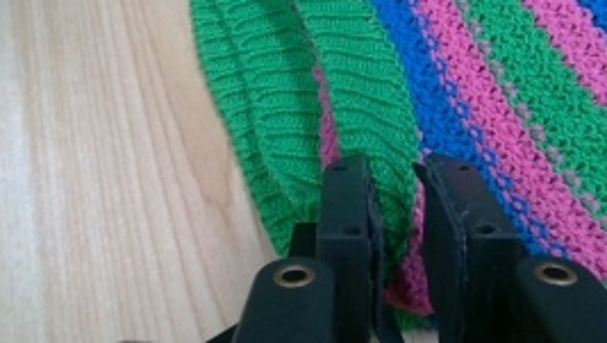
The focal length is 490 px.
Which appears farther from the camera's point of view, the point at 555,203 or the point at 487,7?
the point at 487,7

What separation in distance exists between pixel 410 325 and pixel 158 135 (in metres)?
0.08

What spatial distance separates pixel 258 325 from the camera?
0.195 ft

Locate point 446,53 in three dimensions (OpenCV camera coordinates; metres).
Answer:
(0.034, -0.028, 0.113)

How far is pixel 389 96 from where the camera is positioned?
103mm

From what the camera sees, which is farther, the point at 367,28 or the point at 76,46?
the point at 76,46

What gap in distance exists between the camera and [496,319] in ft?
0.23

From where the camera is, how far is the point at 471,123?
10.2 centimetres

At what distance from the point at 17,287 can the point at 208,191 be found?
43mm

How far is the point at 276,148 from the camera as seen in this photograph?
0.340ft

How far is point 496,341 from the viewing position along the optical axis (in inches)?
2.86

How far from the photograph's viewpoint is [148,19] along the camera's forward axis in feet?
0.47

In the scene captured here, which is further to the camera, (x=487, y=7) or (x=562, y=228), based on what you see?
(x=487, y=7)

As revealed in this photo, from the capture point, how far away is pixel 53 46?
0.14 meters

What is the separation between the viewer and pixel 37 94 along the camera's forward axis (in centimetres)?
13.1

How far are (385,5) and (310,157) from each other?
5.0 cm

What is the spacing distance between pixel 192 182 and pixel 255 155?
0.02 metres

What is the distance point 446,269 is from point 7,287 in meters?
0.09

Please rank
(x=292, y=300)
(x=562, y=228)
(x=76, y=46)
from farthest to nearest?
(x=76, y=46), (x=562, y=228), (x=292, y=300)

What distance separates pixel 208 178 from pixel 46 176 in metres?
0.04

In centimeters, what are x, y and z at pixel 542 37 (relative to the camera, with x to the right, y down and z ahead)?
(5.7, -3.2, 11.1)

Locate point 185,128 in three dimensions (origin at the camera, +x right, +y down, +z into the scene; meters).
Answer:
(-0.029, -0.011, 0.128)

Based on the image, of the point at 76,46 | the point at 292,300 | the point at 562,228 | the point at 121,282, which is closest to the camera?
the point at 292,300
